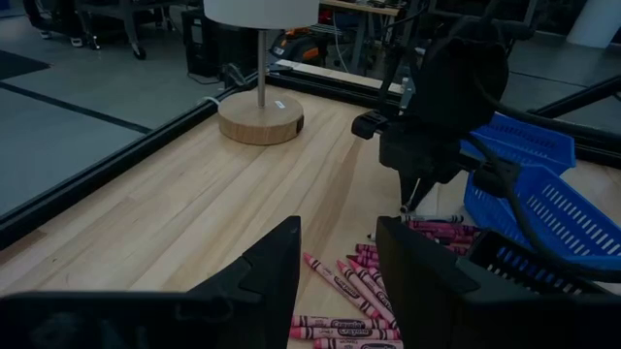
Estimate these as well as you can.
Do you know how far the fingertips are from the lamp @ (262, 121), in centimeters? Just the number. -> 39.9
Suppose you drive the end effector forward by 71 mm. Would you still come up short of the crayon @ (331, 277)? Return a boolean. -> True
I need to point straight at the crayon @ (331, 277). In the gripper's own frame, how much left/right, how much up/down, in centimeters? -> 0.7 to the right and 13.9 down
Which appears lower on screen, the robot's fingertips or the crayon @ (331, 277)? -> The crayon @ (331, 277)
